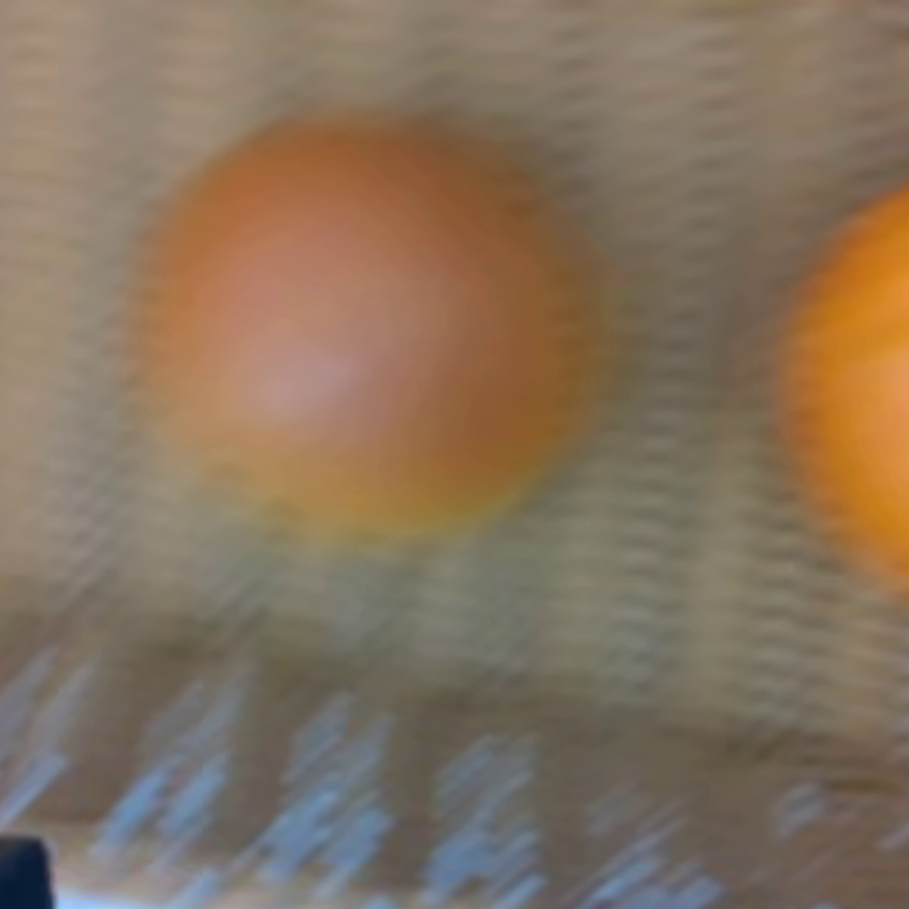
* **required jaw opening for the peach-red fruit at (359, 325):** 7 centimeters
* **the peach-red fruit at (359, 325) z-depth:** 20 centimeters
